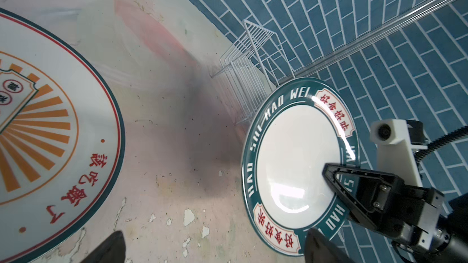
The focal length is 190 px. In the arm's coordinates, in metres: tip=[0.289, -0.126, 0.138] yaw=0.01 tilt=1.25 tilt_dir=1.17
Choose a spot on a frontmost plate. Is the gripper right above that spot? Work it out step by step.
Frontmost plate: pixel (302, 130)
Spot straight below the gripper: (94, 251)
Gap right in the image: about 0.118 m
Gap up in the image: about 0.103 m
Image right, in the arm's axes = (cos(yaw), sin(yaw)) = (cos(0.01), sin(0.01)) = (1.000, 0.010)
Image up, in the arm's axes = (-sin(yaw), cos(yaw)) = (-0.010, 1.000)
Move = gap right * image right + gap up * image up = 0.118 * (1.000, 0.010) + 0.103 * (-0.010, 1.000) = (0.117, 0.104) m
Target = tip + move = (0.289, -0.126) + (0.117, 0.104) = (0.406, -0.022) m
Length of the move = sqrt(0.117^2 + 0.104^2) = 0.157 m
Lined up (within 0.02 m)? 0.157 >= 0.02, so no
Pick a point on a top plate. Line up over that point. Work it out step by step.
Top plate: pixel (38, 141)
Spot straight below the gripper: (94, 251)
Gap right in the image: about -0.068 m
Gap up in the image: about 0.069 m
Image right, in the arm's axes = (cos(yaw), sin(yaw)) = (cos(0.01), sin(0.01)) = (1.000, 0.010)
Image up, in the arm's axes = (-sin(yaw), cos(yaw)) = (-0.010, 1.000)
Move = gap right * image right + gap up * image up = -0.068 * (1.000, 0.010) + 0.069 * (-0.010, 1.000) = (-0.069, 0.068) m
Target = tip + move = (0.289, -0.126) + (-0.069, 0.068) = (0.220, -0.058) m
Length of the move = sqrt((-0.069)^2 + 0.068^2) = 0.097 m
Lined up to begin with (within 0.02 m)? 0.097 >= 0.02, so no
